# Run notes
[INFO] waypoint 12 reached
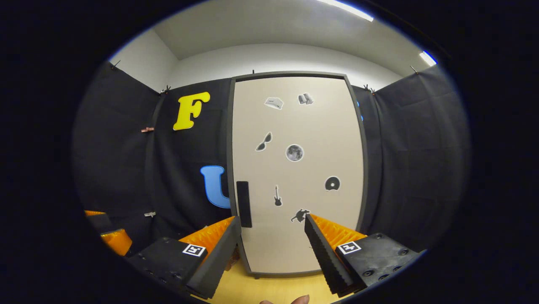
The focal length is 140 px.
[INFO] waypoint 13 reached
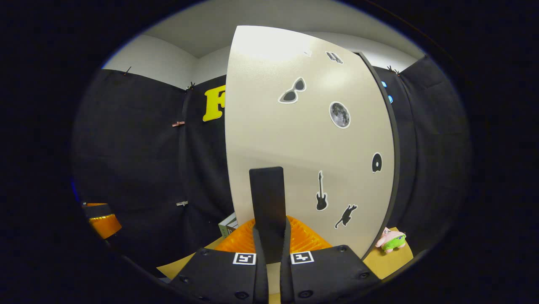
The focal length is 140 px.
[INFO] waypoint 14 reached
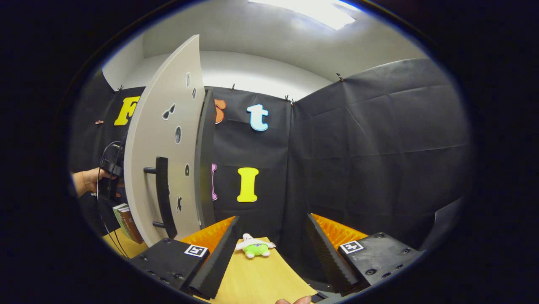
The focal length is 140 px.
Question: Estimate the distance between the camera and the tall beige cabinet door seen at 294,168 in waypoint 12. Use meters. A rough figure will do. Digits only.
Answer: 0.33

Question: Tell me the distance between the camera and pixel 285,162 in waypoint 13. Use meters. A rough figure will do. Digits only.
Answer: 0.17

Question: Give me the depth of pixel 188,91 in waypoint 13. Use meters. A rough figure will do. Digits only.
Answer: 0.78

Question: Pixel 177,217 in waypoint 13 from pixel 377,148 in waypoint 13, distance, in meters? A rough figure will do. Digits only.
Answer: 1.15

